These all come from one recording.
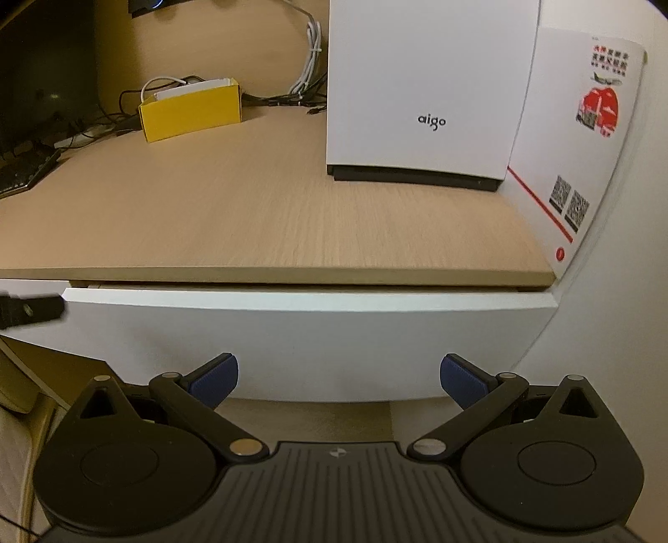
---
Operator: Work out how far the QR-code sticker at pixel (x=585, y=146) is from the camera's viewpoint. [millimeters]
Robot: Roughly 171 mm from the viewpoint.
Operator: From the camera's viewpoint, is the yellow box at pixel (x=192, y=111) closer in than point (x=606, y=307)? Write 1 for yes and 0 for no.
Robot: 0
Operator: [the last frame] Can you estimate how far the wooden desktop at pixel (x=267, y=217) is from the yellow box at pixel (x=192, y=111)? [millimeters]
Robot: ~367 mm
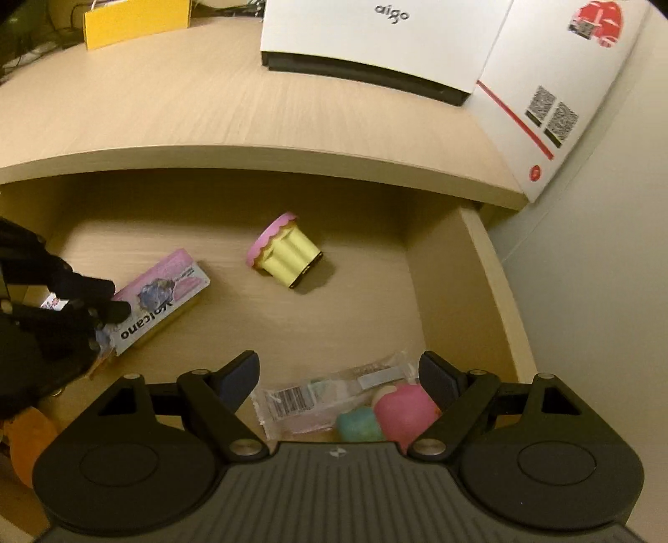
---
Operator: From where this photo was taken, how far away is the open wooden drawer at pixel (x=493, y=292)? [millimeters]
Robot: About 161 mm.
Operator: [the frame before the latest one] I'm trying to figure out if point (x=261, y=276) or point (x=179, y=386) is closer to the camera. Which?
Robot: I'd say point (x=179, y=386).
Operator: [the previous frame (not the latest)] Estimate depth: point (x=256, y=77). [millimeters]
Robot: Roughly 563 mm.
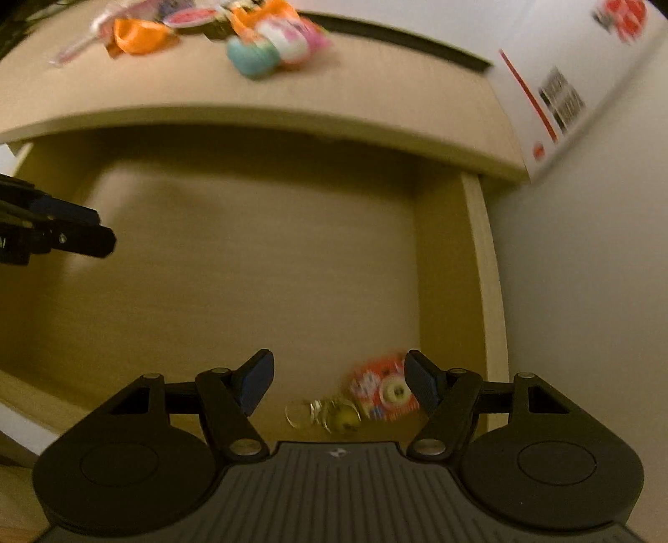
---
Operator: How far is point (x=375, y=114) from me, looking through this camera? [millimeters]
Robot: Depth: 178 mm.
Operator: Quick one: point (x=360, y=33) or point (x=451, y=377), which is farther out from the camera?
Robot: Point (x=360, y=33) is more distant.
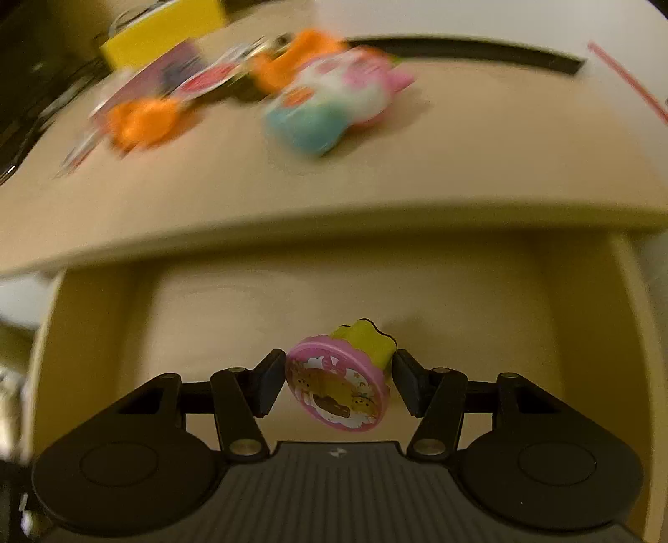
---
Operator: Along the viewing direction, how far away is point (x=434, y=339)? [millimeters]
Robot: Close to 195 mm.
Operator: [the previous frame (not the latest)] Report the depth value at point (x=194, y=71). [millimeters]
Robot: Somewhere near 170 mm.
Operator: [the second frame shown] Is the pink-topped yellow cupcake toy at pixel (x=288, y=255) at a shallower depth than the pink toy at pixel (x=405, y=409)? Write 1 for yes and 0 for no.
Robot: 0
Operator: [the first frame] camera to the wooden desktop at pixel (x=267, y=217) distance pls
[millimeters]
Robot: It's 264 mm away.
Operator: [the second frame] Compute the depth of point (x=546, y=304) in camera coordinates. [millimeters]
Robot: It's about 172 mm away.
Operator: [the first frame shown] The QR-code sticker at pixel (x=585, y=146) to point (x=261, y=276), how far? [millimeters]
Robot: I get 284 mm.
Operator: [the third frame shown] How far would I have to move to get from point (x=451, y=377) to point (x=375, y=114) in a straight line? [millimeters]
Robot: Close to 164 mm.
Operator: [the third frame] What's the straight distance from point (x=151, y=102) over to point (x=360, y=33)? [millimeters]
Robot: Close to 190 mm.
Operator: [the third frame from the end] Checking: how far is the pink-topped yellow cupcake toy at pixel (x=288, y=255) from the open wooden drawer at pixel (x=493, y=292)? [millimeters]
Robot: They're about 136 mm apart.
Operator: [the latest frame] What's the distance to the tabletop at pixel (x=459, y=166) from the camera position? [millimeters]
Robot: 105 mm or so.
